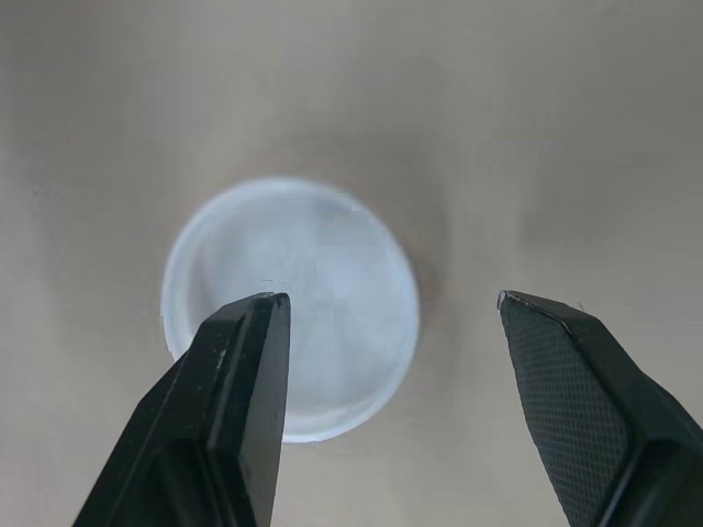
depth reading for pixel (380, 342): 4.3 inches
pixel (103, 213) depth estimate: 4.7 inches
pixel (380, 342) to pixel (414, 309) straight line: 0.5 inches
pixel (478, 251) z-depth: 4.2 inches
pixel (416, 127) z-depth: 4.2 inches
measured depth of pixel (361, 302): 4.4 inches
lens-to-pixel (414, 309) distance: 4.2 inches
